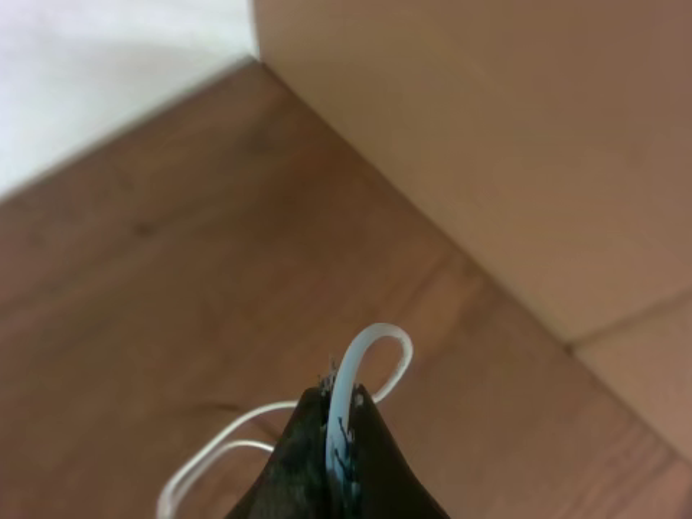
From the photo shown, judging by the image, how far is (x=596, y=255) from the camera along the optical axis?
11.80 inches

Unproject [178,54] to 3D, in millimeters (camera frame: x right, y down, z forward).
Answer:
(-153, -187, 415)

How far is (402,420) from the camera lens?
0.345 m

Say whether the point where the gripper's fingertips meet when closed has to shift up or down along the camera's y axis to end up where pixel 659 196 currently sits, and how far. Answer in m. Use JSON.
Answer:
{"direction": "up", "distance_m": 0.066}

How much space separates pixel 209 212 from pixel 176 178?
48 millimetres

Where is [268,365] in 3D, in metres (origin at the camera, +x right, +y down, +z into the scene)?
(-0.059, 0.080, 0.351)

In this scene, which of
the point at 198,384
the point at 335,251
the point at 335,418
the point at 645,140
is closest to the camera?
the point at 335,418

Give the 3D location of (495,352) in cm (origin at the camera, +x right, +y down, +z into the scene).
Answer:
(11.7, 7.3, 37.3)

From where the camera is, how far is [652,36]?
7.92 inches

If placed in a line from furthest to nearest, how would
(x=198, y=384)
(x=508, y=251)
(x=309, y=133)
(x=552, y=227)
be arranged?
(x=309, y=133) → (x=508, y=251) → (x=198, y=384) → (x=552, y=227)

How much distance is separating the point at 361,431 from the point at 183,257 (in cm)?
33.3

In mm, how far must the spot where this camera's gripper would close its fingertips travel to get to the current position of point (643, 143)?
224

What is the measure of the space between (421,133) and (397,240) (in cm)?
9.4

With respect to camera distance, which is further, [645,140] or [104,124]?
[104,124]

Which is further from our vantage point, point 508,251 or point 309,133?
point 309,133

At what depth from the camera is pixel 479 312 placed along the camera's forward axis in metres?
0.386

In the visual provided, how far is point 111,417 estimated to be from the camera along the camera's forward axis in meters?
0.325

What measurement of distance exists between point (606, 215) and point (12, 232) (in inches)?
17.29

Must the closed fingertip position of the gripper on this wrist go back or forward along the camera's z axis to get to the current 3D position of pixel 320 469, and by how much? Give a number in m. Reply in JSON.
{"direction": "back", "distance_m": 0.027}

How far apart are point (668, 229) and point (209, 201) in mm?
328

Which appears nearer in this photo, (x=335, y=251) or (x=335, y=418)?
(x=335, y=418)

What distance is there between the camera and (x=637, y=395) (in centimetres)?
34.8

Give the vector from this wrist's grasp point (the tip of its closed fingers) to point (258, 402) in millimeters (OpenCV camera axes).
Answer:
(-59, 70, 244)

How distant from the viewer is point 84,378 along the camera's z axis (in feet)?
1.094

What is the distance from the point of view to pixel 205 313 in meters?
0.362

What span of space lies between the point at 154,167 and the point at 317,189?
14.8 cm

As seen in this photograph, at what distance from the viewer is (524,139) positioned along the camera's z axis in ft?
0.945
